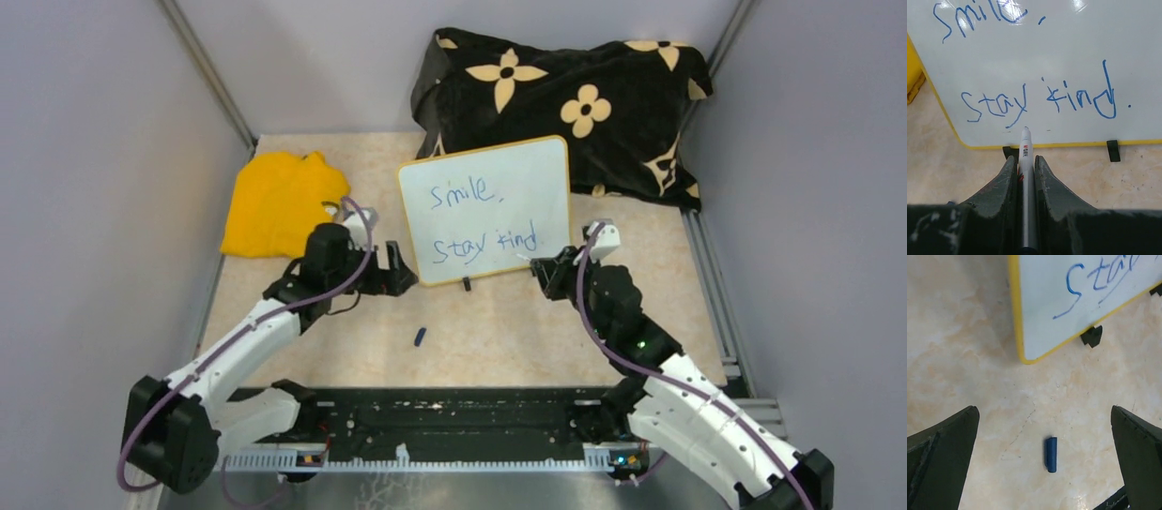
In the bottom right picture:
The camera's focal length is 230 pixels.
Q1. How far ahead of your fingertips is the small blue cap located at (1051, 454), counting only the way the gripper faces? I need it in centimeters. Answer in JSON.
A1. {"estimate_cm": 3.0}

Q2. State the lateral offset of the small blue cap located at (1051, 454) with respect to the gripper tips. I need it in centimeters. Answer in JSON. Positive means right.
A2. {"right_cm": 0.9}

